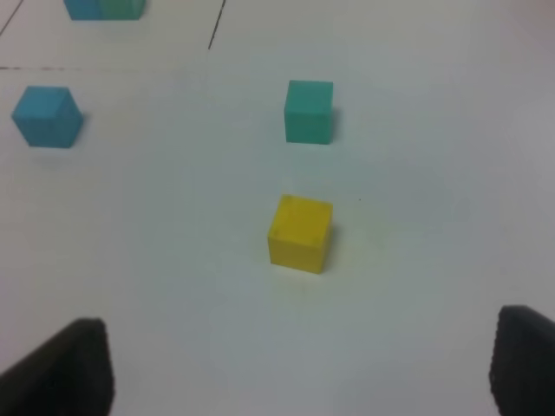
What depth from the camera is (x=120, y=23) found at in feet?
2.072

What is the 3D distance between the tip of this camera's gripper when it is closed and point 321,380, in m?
0.250

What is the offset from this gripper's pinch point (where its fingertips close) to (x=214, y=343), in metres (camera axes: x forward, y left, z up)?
(0.255, 0.048, -0.064)

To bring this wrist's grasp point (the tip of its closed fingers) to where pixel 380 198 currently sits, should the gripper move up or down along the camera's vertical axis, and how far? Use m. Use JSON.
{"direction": "up", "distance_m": 0.042}

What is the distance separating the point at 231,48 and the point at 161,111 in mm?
120

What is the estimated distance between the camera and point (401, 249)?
0.414 meters

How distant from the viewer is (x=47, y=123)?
0.476 m

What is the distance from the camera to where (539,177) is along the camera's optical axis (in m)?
0.450

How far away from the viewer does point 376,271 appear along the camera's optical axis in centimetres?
40.3

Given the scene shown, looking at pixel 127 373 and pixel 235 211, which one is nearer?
pixel 127 373

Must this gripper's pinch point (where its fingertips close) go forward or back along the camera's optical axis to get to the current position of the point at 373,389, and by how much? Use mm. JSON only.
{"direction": "forward", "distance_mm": 228}

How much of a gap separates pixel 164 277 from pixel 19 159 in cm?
20.5

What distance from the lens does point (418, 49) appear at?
0.569m

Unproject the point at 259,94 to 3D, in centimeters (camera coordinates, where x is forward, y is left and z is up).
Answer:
(54.0, 1.6, 12.0)

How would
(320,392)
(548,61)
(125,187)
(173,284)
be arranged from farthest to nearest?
(548,61)
(125,187)
(173,284)
(320,392)

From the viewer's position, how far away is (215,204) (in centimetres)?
45.4

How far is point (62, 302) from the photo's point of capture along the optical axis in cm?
40.3

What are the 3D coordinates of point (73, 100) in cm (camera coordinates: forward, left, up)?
(50.3, 19.3, 10.5)

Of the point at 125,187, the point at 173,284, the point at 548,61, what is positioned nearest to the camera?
the point at 173,284

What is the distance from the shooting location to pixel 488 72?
1.767 ft

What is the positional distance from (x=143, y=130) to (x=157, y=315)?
0.675 ft

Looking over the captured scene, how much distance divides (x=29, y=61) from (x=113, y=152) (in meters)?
0.191

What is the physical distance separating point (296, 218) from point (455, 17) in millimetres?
364

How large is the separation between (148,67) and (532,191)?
15.97 inches

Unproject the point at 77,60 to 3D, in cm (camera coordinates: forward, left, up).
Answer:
(59.1, 22.2, 16.9)

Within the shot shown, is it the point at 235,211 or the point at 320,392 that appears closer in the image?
the point at 320,392

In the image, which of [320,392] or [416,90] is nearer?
[320,392]
